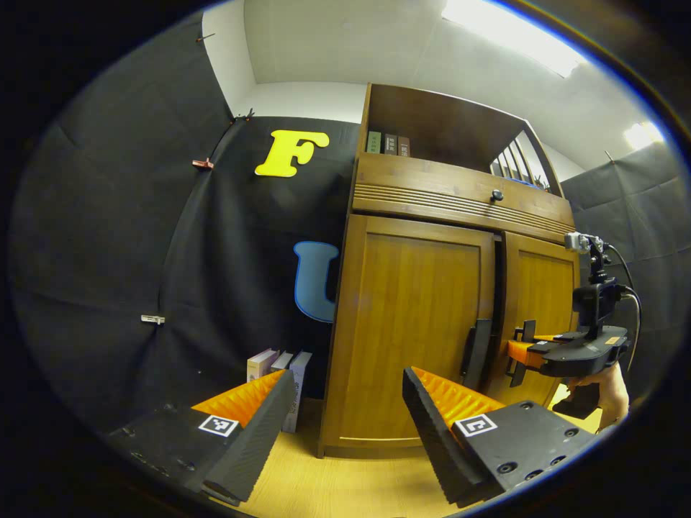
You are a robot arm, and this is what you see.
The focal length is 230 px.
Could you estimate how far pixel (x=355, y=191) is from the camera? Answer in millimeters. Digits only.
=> 406
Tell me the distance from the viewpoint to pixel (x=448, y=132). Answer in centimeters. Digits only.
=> 72.2
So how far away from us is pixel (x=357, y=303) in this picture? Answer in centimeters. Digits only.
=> 36.1
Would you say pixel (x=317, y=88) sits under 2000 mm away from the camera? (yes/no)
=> yes
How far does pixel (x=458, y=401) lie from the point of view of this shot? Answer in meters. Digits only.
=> 0.086
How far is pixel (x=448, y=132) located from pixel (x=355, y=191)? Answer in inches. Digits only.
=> 26.0
